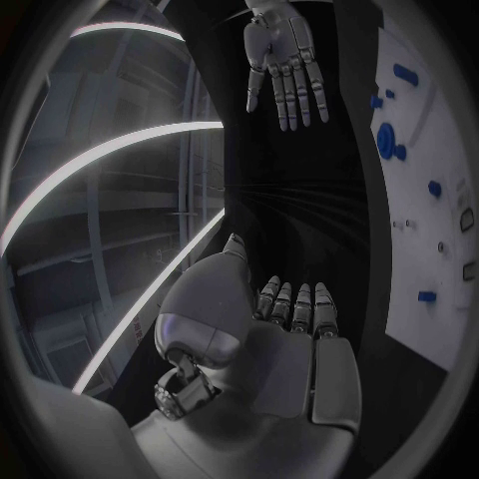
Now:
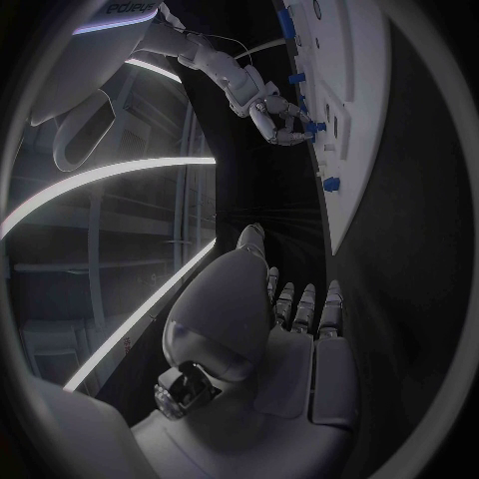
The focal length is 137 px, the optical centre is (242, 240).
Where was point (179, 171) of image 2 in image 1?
[181, 137]
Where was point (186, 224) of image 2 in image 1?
[191, 193]
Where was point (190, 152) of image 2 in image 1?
[193, 115]
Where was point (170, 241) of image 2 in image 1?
[174, 214]
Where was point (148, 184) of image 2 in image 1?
[148, 154]
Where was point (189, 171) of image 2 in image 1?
[193, 136]
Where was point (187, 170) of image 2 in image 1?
[190, 135]
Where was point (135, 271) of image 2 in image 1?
[140, 248]
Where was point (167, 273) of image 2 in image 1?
[172, 246]
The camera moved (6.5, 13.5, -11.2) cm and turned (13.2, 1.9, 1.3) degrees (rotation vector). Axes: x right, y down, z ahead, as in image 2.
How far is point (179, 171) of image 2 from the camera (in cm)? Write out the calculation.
In image 1: (181, 137)
Lens distortion: too large to triangulate
Depth by eye ~ 243.8 cm
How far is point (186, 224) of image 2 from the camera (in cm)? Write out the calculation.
In image 1: (191, 193)
Lens distortion: too large to triangulate
Depth by eye ~ 245.8 cm
